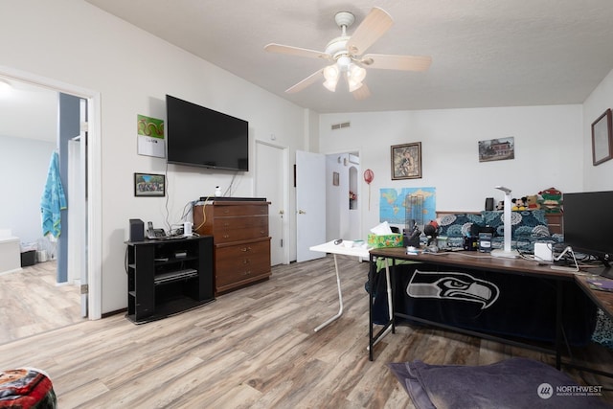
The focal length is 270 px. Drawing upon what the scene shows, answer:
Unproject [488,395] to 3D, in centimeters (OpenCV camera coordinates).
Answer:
(100, 105, 148)

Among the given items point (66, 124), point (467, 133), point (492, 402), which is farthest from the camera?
point (467, 133)

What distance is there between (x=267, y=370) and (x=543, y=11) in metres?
3.34

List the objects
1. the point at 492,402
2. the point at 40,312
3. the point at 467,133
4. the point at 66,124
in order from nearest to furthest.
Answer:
the point at 492,402
the point at 40,312
the point at 66,124
the point at 467,133

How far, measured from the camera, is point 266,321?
2.56 m

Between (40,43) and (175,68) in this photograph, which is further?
(175,68)

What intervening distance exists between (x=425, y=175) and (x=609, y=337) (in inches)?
130

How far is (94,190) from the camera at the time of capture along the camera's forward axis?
2580mm

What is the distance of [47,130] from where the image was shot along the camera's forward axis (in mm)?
5426

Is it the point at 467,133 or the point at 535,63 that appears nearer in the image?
the point at 535,63

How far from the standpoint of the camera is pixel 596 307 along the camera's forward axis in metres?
1.95

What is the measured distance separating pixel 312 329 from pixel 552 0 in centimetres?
315

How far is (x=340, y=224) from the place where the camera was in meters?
6.48

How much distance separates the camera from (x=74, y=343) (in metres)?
2.16

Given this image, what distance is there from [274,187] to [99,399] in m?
3.57

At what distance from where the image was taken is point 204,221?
3219mm

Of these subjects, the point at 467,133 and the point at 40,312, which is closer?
the point at 40,312

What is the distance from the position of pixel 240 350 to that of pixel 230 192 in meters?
2.37

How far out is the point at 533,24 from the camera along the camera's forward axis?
7.20 ft

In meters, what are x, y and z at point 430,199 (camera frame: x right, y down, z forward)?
(2.24, -0.09, 4.82)

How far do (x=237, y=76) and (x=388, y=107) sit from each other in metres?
2.70

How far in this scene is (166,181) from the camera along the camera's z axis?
3.14m

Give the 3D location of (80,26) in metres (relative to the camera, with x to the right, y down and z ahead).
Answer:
(-2.10, -1.66, 2.48)
